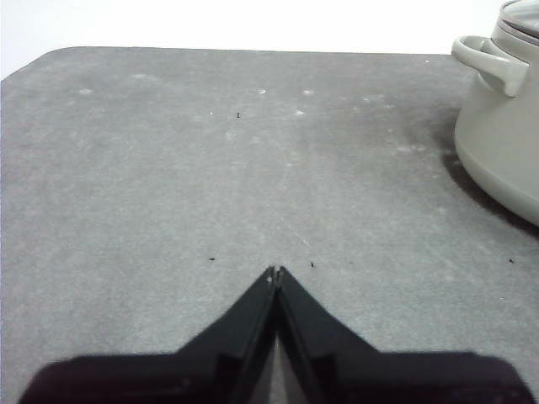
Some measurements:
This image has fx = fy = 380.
how far r the fingers from the pot located at (501, 126)
Report lengths in millimetres. Just the number. 256
